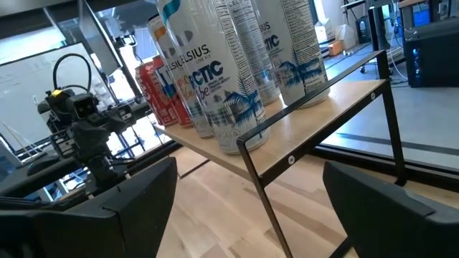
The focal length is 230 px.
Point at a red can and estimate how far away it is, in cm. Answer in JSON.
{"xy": [158, 100], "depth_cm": 45.3}
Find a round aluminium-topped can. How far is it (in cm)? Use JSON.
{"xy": [284, 17], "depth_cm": 26.9}
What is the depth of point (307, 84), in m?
0.291
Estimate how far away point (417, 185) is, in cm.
29.8
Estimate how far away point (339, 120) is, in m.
0.255
